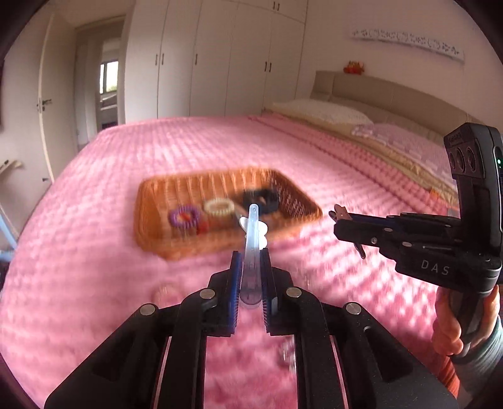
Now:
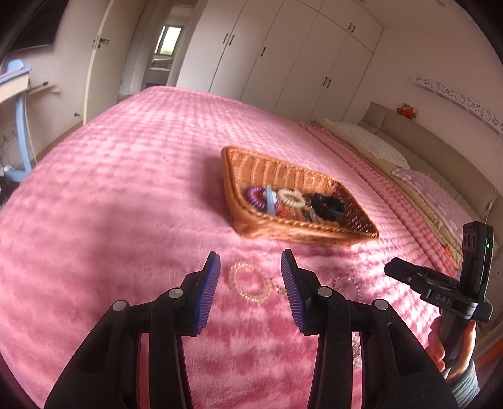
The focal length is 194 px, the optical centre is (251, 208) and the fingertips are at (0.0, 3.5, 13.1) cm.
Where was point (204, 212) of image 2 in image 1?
[134, 248]
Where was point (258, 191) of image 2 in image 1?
[181, 213]
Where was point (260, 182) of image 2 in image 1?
[188, 199]
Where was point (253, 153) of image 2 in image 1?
[173, 177]
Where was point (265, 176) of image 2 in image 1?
[191, 193]
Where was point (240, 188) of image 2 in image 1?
[168, 214]
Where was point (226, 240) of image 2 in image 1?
[154, 269]
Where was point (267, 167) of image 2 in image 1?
[190, 184]
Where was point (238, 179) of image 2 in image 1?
[166, 204]
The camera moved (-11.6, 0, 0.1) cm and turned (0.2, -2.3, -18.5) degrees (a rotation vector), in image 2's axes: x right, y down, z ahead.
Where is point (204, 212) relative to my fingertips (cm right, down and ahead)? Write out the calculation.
Same point in image 1: (134, 248)
Lens distortion: too large to triangulate
Estimated depth ~ 26.6 cm
Right of the camera ~ -6.6 cm
Down from the camera ~ 0.6 cm
Offset = (right, down, depth) - fingertips = (-6.6, 0.6, 26.6) - (0.0, 3.5, 13.1) = (-6.6, -2.9, 13.5) cm
If I closed now, would that point be between the fingertips? no
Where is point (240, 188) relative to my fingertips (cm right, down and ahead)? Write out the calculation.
Same point in image 1: (168, 214)
Lens distortion: too large to triangulate
Estimated depth ~ 33.7 cm
Right of the camera = (x - centre x) * depth / focal length = (240 - 251) * 33.7 / 194 = -1.9 cm
Down from the camera = (y - centre y) * depth / focal length = (188 - 208) * 33.7 / 194 = -3.5 cm
Offset = (right, down, depth) - fingertips = (-1.9, -3.5, 33.7) - (0.0, 3.5, 13.1) = (-1.9, -7.0, 20.6) cm
If I closed now, would that point be between the fingertips? no
